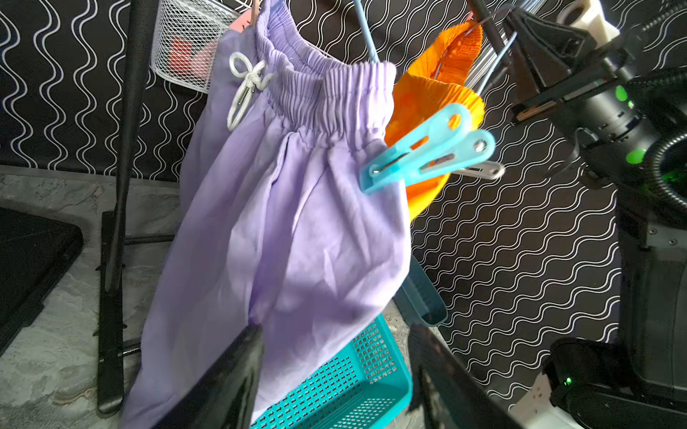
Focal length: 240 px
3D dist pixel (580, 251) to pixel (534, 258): 9.3 centimetres
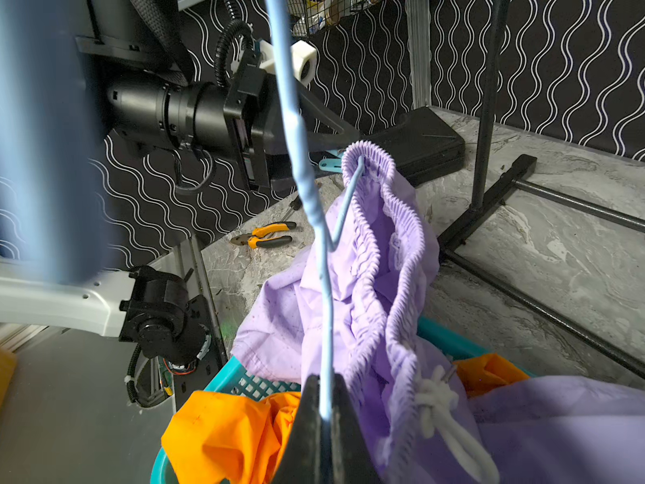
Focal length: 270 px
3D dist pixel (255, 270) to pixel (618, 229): 58.9 centimetres
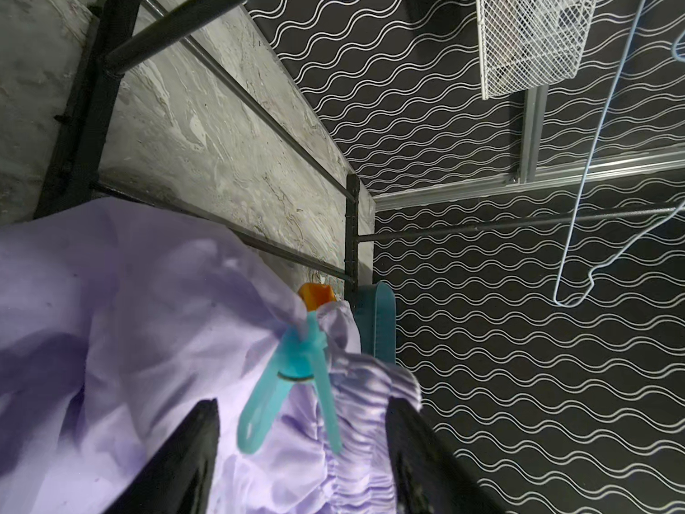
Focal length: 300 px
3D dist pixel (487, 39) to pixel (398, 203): 62.0 centimetres
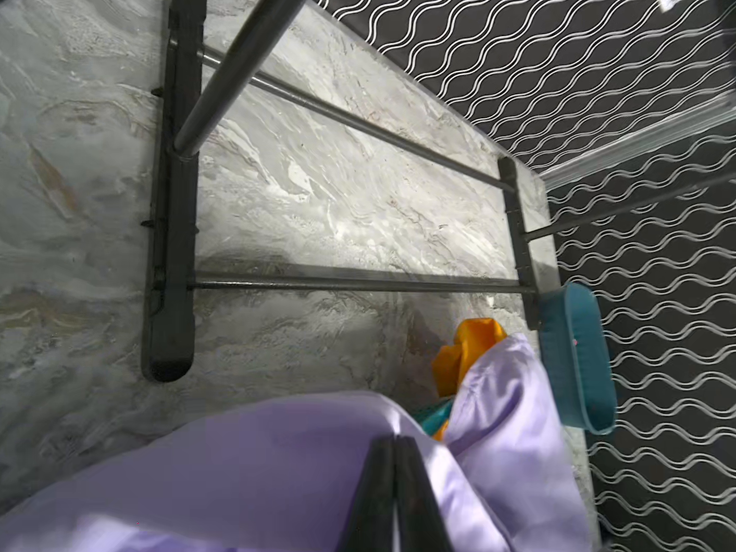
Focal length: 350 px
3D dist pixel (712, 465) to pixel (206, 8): 92.7 centimetres
